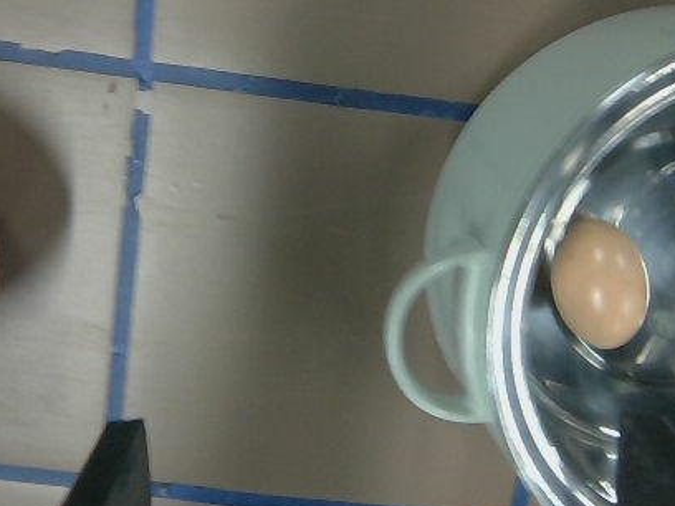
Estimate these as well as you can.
How wide should I open the fingers to get around the egg? Answer in cm. Format: JSON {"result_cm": 4.4}
